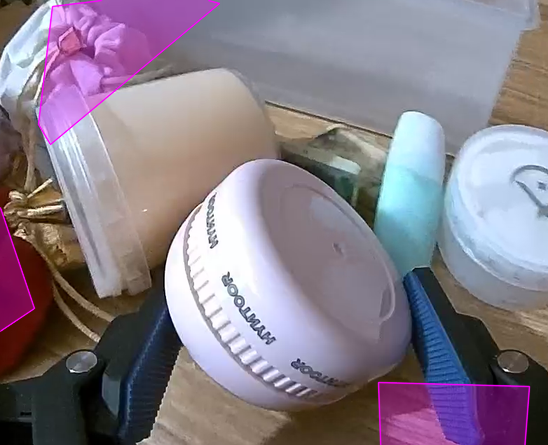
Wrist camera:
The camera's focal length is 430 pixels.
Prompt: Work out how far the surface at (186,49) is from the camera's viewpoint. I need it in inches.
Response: That's 7.8 in.

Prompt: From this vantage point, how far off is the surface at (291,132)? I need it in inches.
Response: Roughly 7.5 in from the viewpoint.

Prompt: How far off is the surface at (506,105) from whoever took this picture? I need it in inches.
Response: I'd estimate 7.6 in.

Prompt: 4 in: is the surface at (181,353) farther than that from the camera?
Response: yes

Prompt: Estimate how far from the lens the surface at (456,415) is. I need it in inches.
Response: Approximately 2.9 in.

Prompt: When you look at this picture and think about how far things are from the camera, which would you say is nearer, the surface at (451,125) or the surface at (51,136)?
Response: The surface at (51,136), by the look of it.

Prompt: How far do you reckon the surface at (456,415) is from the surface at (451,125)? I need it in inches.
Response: roughly 4.9 in

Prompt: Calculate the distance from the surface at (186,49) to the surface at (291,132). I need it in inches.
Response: I'd say 2.7 in.

